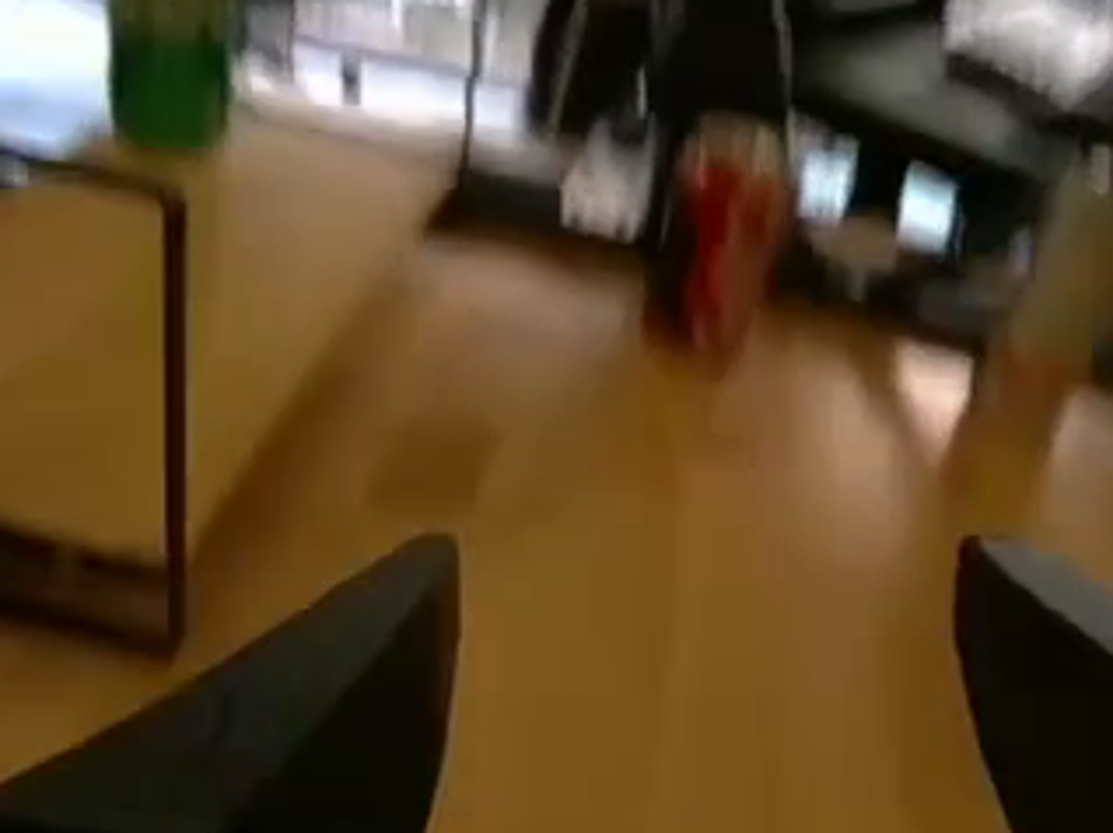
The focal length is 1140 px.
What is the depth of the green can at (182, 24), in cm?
58.8
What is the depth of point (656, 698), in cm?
43.1
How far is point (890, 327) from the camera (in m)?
0.753
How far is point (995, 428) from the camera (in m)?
0.667
